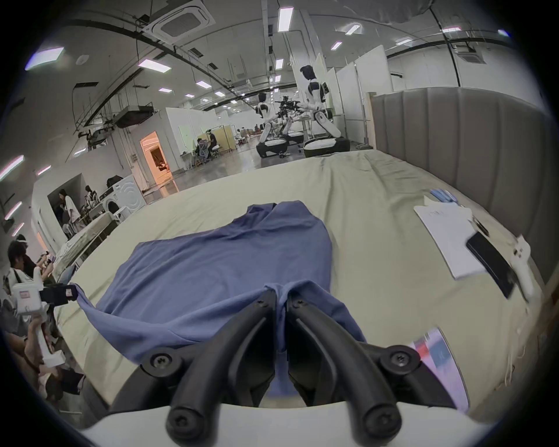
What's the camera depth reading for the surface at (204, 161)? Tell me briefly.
Maybe 252.7 in.
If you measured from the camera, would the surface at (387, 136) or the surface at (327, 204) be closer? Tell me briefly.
Going with the surface at (327, 204).
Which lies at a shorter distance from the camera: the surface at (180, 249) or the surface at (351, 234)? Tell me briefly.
the surface at (351, 234)
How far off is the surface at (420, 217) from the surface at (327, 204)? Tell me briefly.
About 9.6 in, straight-line.
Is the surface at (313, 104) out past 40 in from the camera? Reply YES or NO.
YES
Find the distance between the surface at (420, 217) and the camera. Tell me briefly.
Roughly 11.6 in from the viewpoint.
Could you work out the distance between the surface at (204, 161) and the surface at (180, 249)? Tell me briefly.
About 285.9 in apart.
